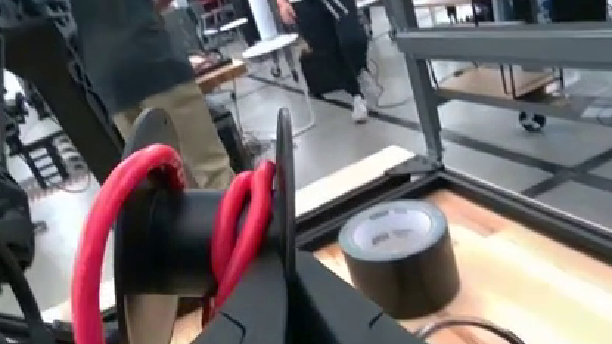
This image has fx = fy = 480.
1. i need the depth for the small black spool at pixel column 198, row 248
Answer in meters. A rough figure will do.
About 0.12 meters
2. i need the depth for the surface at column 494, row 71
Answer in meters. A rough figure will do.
About 1.98 meters
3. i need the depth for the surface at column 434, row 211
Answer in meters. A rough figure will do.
About 0.49 meters
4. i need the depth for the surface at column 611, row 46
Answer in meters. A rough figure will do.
About 1.26 meters
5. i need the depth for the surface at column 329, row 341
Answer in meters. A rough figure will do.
About 0.07 meters
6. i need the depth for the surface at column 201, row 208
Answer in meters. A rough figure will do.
About 0.13 meters
